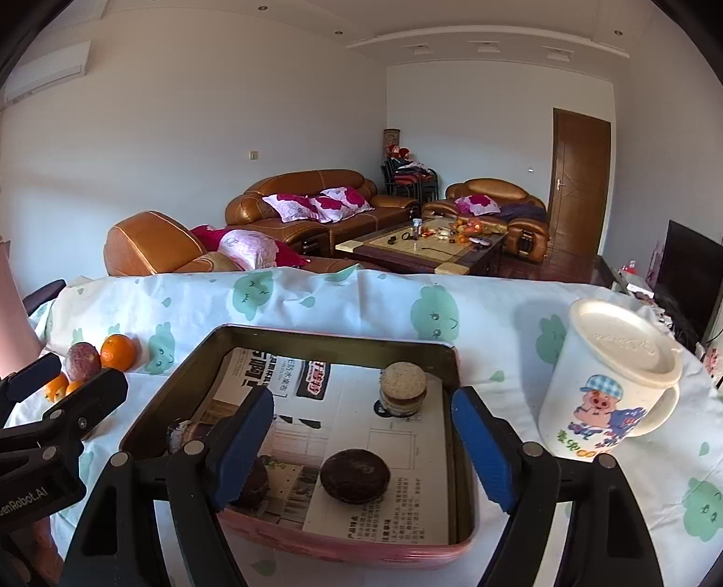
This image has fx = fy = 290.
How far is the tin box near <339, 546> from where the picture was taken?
8.2 cm.
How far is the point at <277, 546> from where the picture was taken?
9.9 cm.
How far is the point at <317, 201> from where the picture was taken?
261.3 cm.
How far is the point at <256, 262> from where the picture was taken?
126.8 cm.
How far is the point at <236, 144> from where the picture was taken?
232.6 cm.
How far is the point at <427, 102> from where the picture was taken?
366.1 cm.
